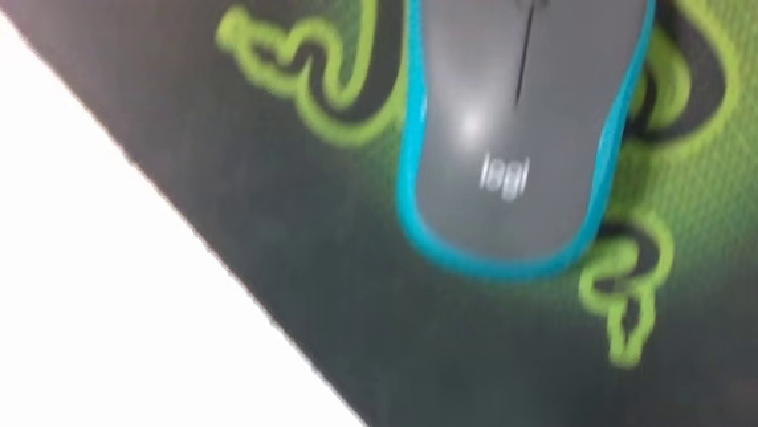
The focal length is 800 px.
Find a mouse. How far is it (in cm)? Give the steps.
Location: (524, 126)
Opposite edges: (404, 127), (619, 143)
Apparent size = √((619 − 404)² + (143 − 127)²) = 216 px
True size ≈ 5.3 cm
Distance = focal length × true size ÷ apparent size = 800 × 5.3 ÷ 216 = 19.6 cm
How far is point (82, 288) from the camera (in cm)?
24.8
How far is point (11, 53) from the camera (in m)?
0.228
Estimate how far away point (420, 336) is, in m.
0.245
